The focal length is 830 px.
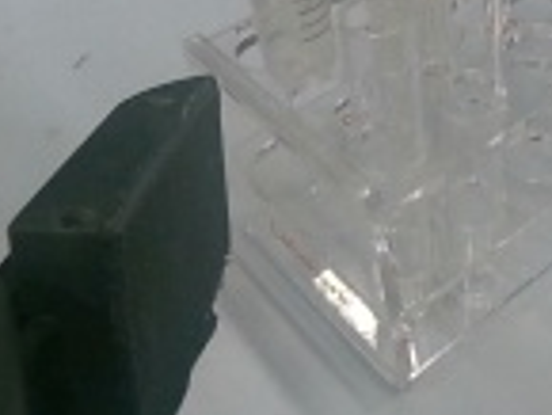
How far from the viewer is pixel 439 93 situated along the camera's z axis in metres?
0.190

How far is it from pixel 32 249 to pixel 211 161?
2.7 centimetres

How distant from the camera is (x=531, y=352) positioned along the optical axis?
0.710ft

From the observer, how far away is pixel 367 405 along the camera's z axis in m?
0.217

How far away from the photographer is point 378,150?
17.8 centimetres

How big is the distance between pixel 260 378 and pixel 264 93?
0.263 feet

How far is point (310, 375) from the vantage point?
0.744ft

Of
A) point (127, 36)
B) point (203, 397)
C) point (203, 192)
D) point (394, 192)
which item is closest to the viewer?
point (203, 192)

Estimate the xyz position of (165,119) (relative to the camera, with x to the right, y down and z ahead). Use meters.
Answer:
(-0.011, -0.010, 0.092)

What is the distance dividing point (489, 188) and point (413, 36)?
0.044 metres

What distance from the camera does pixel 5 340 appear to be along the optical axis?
0.069 m

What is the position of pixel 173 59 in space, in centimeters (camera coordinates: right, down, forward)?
(-3.9, -5.9, 33.2)

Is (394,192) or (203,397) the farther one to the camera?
(203,397)

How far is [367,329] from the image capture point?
0.731ft

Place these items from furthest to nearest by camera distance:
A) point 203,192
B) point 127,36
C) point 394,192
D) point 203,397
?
1. point 127,36
2. point 203,397
3. point 394,192
4. point 203,192

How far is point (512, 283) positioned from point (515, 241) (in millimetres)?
13

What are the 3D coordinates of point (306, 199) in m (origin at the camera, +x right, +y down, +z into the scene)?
(0.008, -0.002, 0.201)

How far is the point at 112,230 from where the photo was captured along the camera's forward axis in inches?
2.90

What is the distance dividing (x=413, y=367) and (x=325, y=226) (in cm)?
4.6

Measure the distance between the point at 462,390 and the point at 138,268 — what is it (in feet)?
0.507

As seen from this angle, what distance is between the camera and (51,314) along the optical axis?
77 millimetres

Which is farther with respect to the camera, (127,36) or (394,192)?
(127,36)
